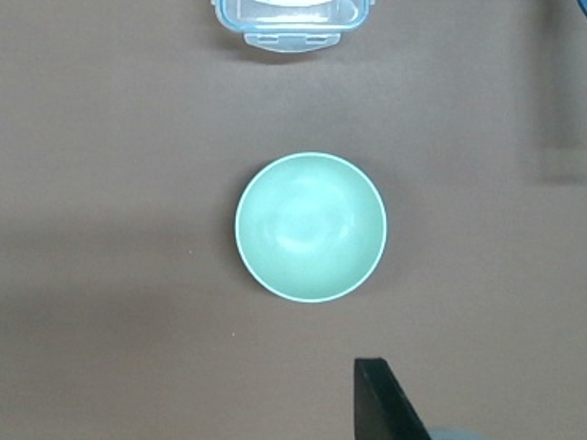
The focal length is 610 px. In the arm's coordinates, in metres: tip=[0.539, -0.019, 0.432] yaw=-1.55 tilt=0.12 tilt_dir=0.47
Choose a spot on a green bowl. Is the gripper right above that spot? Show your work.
Green bowl: pixel (310, 217)
Spot straight below the gripper: (224, 207)
Gap right in the image: about 0.083 m
Gap up in the image: about -0.010 m
Image right, in the arm's axes = (cos(yaw), sin(yaw)) = (cos(-1.55), sin(-1.55)) = (0.021, -1.000)
Image up, in the arm's axes = (-sin(yaw), cos(yaw)) = (1.000, 0.021)
Move = gap right * image right + gap up * image up = 0.083 * (0.021, -1.000) + (-0.010) * (1.000, 0.021) = (-0.008, -0.083) m
New position = tip + move = (0.539, -0.019) + (-0.008, -0.083) = (0.531, -0.102) m
Distance to move = sqrt((-0.008)^2 + (-0.083)^2) = 0.083 m
Lined up (within 0.02 m)? 0.083 >= 0.02, so no
